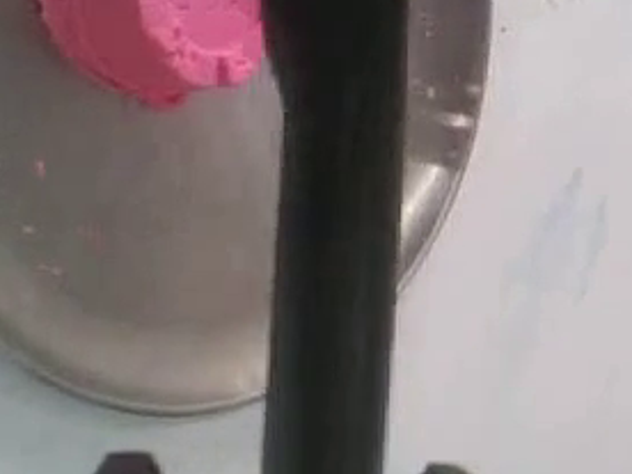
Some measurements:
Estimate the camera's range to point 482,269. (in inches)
about 19.9 inches
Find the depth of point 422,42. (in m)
about 0.461 meters
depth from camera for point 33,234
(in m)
about 0.353 meters
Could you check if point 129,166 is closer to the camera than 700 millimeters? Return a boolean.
true
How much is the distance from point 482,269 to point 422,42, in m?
about 0.108 meters
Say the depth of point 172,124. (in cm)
about 38.8 centimeters
